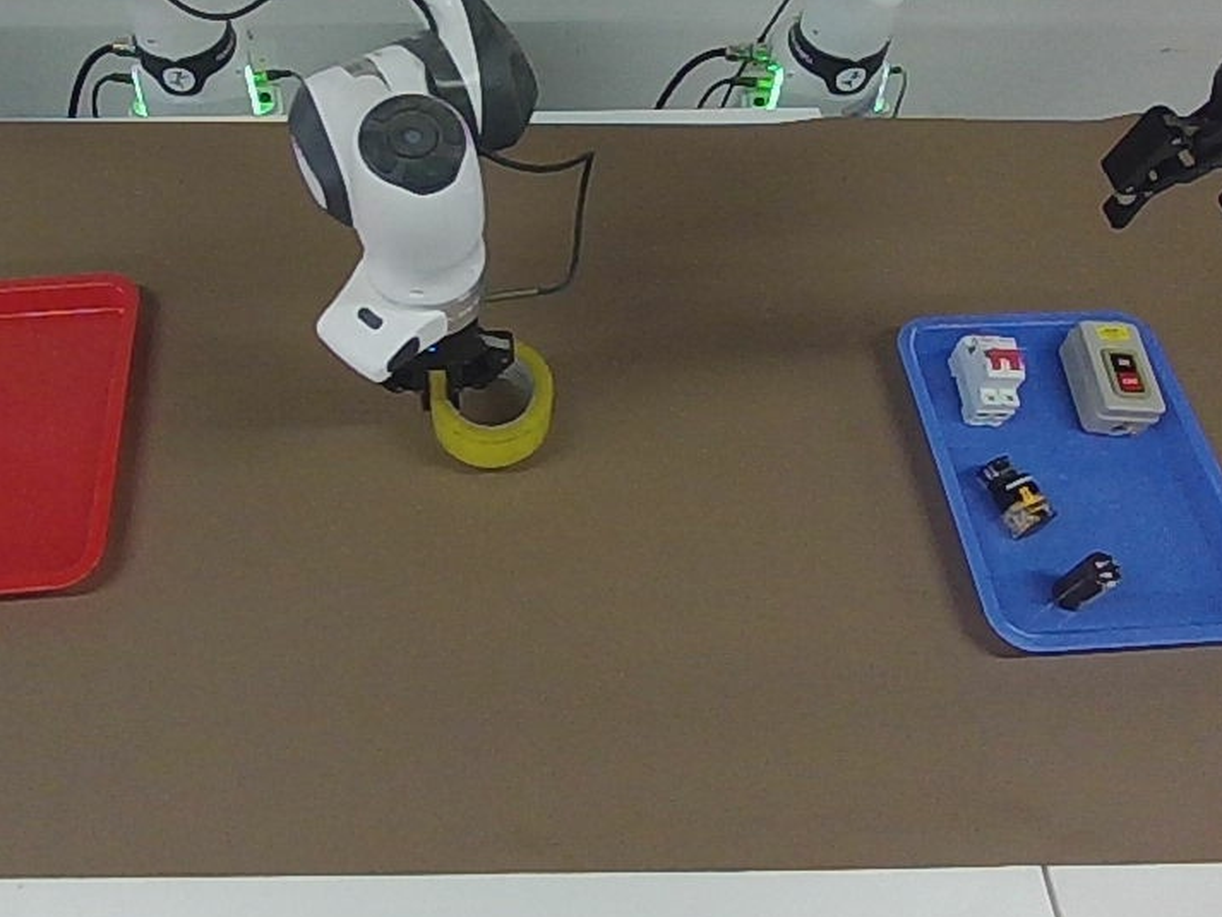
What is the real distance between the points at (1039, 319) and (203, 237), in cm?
87.1
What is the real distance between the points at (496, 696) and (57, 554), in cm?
40.0
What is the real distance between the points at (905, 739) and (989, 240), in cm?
55.8
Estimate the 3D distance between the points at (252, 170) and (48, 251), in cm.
23.4
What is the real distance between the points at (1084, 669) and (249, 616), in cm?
70.1
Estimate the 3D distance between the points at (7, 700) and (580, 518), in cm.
49.4
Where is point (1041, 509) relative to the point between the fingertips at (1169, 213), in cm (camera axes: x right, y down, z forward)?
-1.0, 24.3, 16.7
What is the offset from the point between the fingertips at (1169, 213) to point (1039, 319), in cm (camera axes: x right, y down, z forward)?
5.2, 7.5, 29.6
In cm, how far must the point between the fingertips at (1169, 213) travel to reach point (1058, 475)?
31.3
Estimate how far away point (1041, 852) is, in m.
0.791
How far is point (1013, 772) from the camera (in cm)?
82.8
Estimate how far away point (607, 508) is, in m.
0.958
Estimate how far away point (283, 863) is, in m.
0.782
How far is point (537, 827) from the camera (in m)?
0.798
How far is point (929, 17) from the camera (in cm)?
193.2
